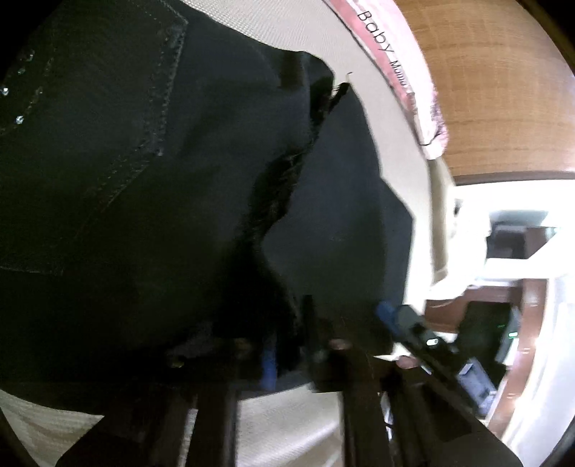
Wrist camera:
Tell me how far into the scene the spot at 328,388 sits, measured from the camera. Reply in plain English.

Seen from the camera, the spot at 328,388 lies at a depth of 6.8 centimetres.

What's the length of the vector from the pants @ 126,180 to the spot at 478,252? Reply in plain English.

The pants @ 126,180 and the spot at 478,252 are 143.0 centimetres apart.

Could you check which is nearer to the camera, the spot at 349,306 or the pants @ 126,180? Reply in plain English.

Of the spot at 349,306 and the pants @ 126,180, nearest the camera position is the pants @ 126,180.

